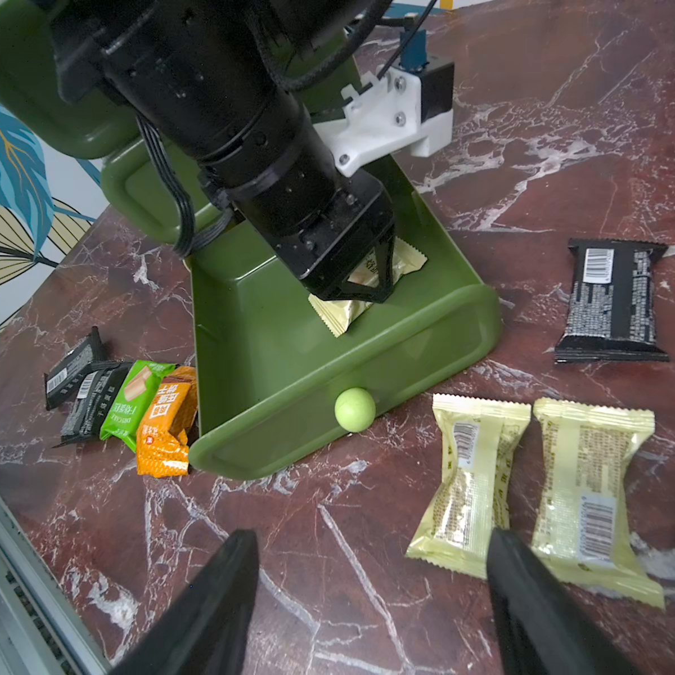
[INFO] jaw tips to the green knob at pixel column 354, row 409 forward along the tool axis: 0.113 metres
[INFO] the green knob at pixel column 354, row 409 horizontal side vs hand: left
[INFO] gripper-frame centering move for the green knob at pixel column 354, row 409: left 0.010 metres, down 0.045 metres
